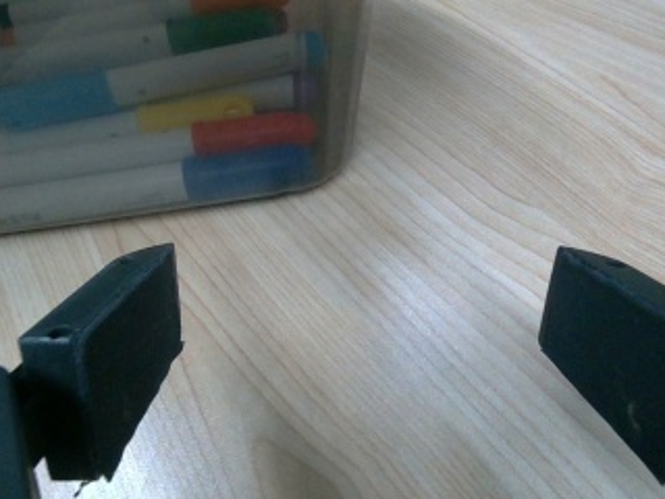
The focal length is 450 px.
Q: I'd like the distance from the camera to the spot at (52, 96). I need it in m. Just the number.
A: 0.174
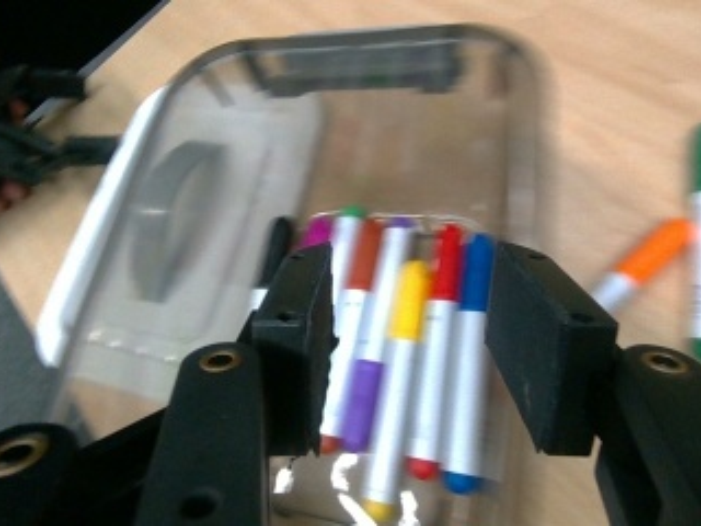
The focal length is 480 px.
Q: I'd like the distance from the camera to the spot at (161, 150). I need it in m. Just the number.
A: 0.212
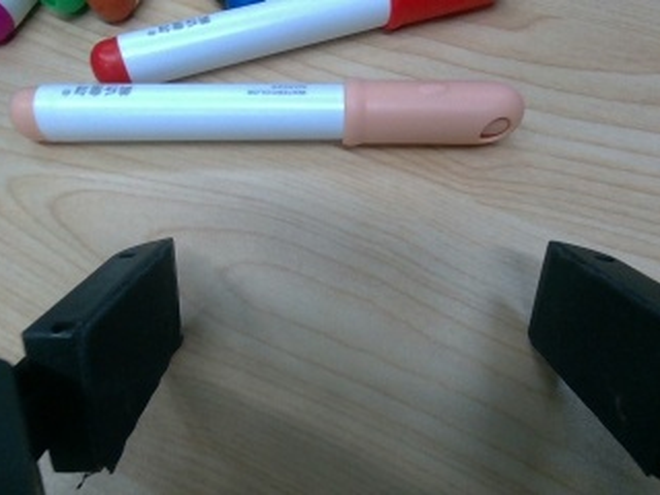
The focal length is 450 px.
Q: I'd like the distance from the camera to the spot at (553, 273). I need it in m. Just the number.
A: 0.085
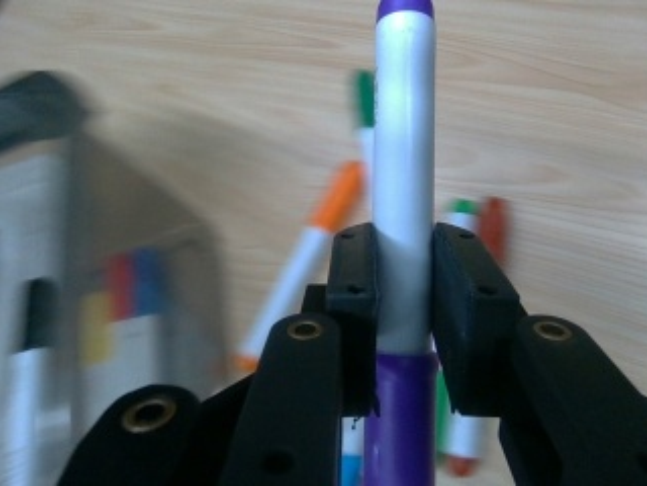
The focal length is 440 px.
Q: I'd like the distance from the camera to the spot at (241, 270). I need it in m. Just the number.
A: 0.281
